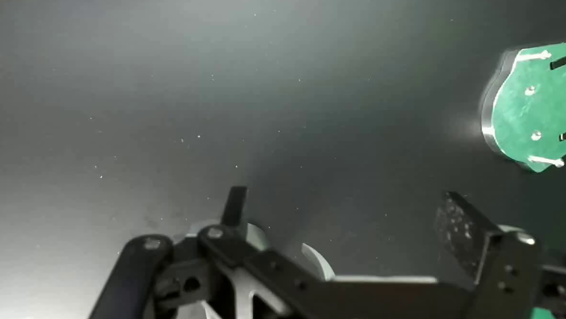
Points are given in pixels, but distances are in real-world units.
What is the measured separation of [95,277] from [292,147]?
296 mm

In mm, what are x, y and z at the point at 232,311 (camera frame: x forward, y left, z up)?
(104, 15, -45)

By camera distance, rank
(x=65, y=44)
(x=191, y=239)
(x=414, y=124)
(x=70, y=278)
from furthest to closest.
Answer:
(x=414, y=124) > (x=70, y=278) > (x=65, y=44) > (x=191, y=239)

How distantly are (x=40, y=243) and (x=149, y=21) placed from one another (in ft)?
0.944

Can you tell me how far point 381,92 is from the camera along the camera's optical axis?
19.28 inches

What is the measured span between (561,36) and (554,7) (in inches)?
1.80

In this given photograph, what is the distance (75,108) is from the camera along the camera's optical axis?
39.3cm

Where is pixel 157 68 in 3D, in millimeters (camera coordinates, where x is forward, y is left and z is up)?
(409, 146, 106)

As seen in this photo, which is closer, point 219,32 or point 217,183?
point 219,32

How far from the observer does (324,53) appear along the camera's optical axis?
0.459m

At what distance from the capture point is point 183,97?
0.422 m

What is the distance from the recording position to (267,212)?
477 millimetres

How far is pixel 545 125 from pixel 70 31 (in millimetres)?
640

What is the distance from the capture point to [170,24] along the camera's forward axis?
1.328 ft

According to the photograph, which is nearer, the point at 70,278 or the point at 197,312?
the point at 70,278

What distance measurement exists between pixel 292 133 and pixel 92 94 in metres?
0.241

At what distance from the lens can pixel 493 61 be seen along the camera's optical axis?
0.530m

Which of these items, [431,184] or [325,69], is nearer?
[325,69]

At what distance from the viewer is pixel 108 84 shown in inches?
15.66

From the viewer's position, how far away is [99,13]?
0.384 metres

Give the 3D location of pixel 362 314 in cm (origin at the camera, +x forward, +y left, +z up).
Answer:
(7.5, -1.7, -3.3)

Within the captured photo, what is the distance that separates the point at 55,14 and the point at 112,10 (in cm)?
5.6

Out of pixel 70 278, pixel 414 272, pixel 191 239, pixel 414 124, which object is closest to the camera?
pixel 191 239
